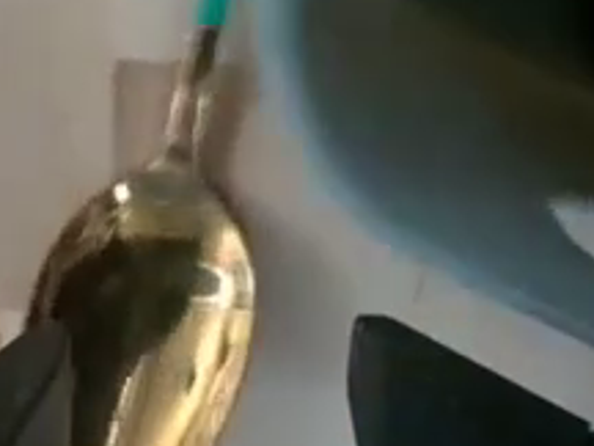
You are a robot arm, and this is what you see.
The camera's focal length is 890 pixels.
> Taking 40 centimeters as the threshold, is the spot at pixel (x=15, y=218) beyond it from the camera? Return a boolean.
false
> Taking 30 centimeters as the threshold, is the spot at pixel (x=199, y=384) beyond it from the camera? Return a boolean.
false
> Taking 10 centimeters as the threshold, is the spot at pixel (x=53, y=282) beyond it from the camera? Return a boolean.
true
